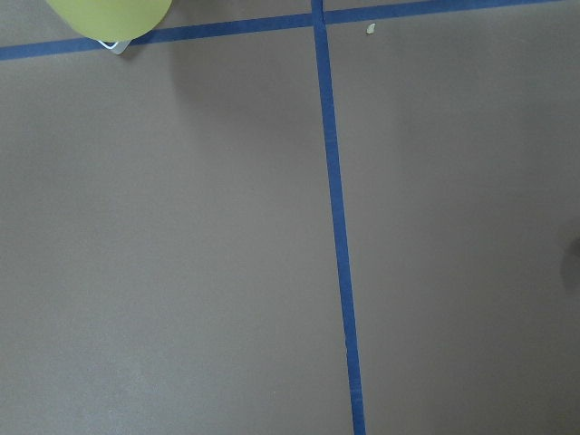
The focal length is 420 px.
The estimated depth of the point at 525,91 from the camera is 33.2 centimeters.
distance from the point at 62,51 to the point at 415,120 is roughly 28.0 centimeters
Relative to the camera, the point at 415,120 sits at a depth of 33.3 centimeters.
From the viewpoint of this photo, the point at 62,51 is 32.5 centimeters away.
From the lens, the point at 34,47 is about 32.4 centimeters away.
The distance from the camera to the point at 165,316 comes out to 34.6 centimeters.
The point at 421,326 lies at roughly 34.9 centimeters from the camera.
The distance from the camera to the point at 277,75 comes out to 32.8 centimeters.
